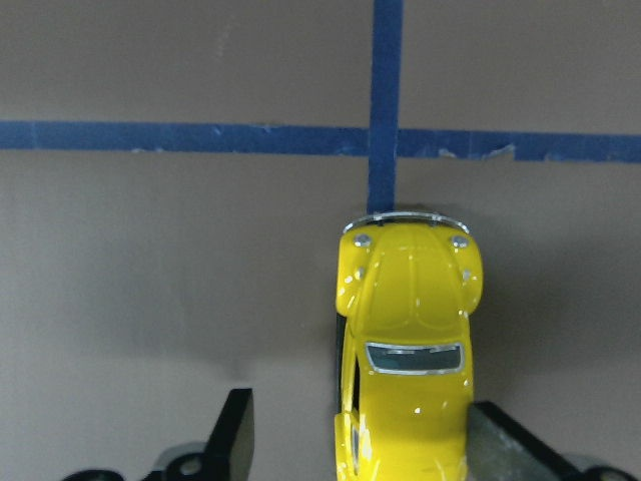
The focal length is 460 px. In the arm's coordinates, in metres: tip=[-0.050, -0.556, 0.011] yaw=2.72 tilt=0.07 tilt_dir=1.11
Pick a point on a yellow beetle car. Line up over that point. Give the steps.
Yellow beetle car: pixel (405, 340)
Going straight down, the gripper lands at: (359, 408)
Error right in the image ≈ 0.013 m
Error up in the image ≈ 0.030 m
Image right, in the arm's axes = (cos(yaw), sin(yaw)) = (cos(2.72), sin(2.72)) = (-0.912, 0.409)
Image up, in the arm's axes = (-sin(yaw), cos(yaw)) = (-0.409, -0.912)
Move = error right × image right + error up × image up = 0.013 × (-0.912, 0.409) + 0.030 × (-0.409, -0.912) = (-0.024, -0.022) m
New position = tip + move = (-0.050, -0.556) + (-0.024, -0.022) = (-0.074, -0.578) m
Distance to move = √((-0.024)² + (-0.022)²) = 0.033 m
Already lined up (within 0.02 m)? 0.033 ≥ 0.02, so no
